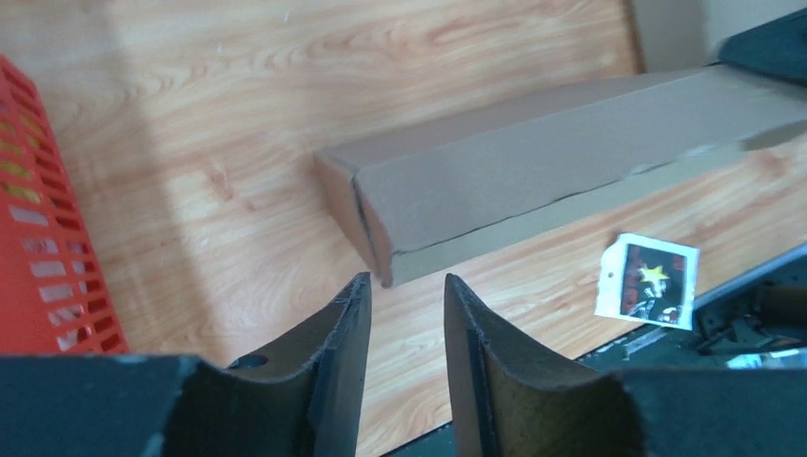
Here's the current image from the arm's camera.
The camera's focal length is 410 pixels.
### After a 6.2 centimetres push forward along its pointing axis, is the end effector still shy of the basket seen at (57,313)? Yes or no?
no

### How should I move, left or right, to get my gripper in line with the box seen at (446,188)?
Confirmed: right.

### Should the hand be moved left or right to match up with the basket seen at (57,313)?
Looks like left.

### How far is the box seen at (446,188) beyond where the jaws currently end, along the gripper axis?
The box seen at (446,188) is 0.054 metres ahead.

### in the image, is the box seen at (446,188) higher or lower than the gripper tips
In the image, the box seen at (446,188) appears higher than the gripper tips.

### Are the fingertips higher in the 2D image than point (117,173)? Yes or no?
No.

